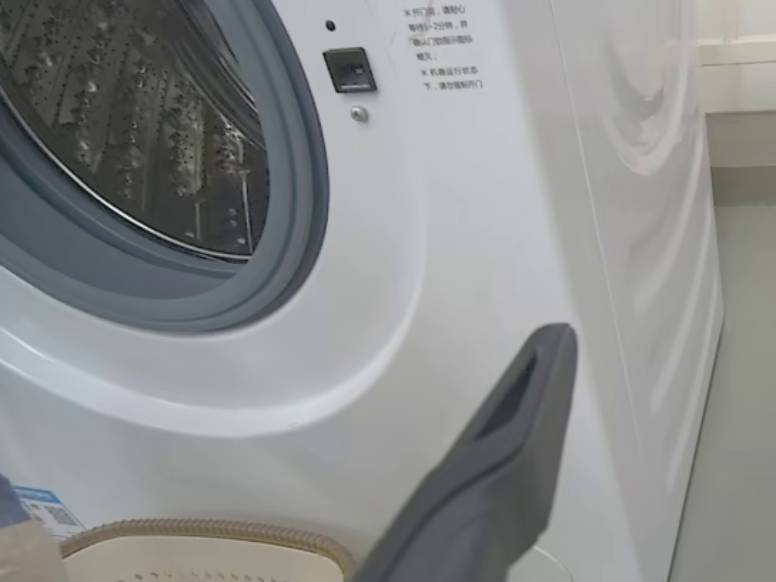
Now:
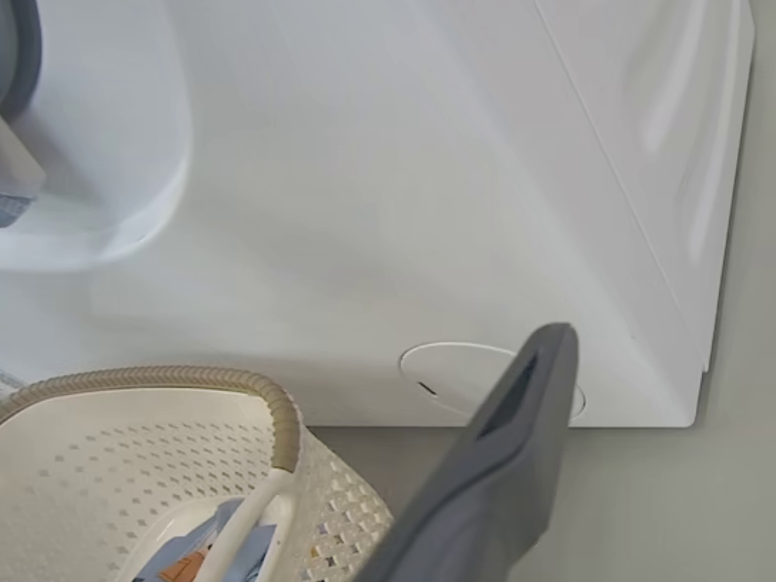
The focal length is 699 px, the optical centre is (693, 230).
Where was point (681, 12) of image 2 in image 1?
[683, 310]
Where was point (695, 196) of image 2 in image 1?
[675, 442]
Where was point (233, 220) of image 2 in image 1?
[380, 417]
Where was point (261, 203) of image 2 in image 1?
[409, 409]
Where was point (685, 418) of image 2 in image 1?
out of view
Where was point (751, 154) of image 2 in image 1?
[712, 413]
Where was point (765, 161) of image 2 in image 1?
[723, 420]
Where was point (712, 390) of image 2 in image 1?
out of view
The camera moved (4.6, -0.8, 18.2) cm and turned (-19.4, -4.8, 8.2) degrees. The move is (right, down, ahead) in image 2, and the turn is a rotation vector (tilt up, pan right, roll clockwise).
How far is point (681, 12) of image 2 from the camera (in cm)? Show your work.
In image 1: (683, 310)
Lens distortion: small
Corrected for the turn = (683, 310) rotated by (19.4, 4.8, -8.2) degrees = (737, 67)
Shift in x = 737 - 681 = 56 px
Pixels from centre = 737 - 693 = 44 px
Depth = (focal length × move right - pixels from centre × move ahead) / shift = (699 × 4.6 - 44 × 18.2) / 56 = (3215.4 - 800.8) / 56 = 2414.6 / 56 = 43.1 cm
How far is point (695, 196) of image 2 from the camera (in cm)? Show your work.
In image 1: (675, 442)
Lens distortion: small
Corrected for the turn = (675, 442) rotated by (19.4, 4.8, -8.2) degrees = (746, 196)
Shift in x = 746 - 695 = 51 px
Pixels from centre = 746 - 693 = 53 px
Depth = (focal length × move right - pixels from centre × move ahead) / shift = (699 × 4.6 - 53 × 18.2) / 51 = (3215.4 - 964.6) / 51 = 2250.8 / 51 = 44.1 cm
